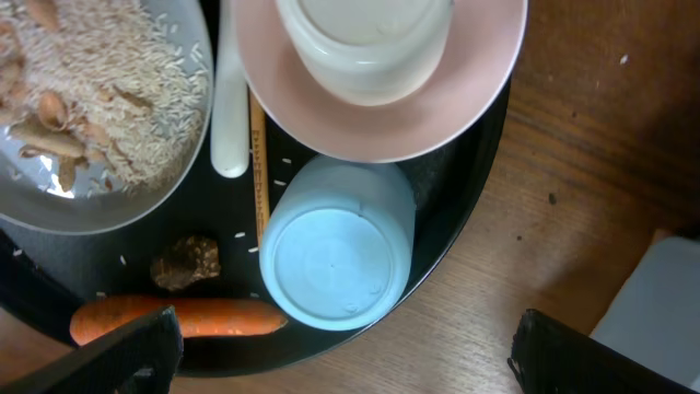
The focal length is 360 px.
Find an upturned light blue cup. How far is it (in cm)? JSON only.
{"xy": [338, 256], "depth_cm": 13.7}
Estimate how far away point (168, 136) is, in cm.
19.9
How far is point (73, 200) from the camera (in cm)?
20.5
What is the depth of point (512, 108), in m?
0.192
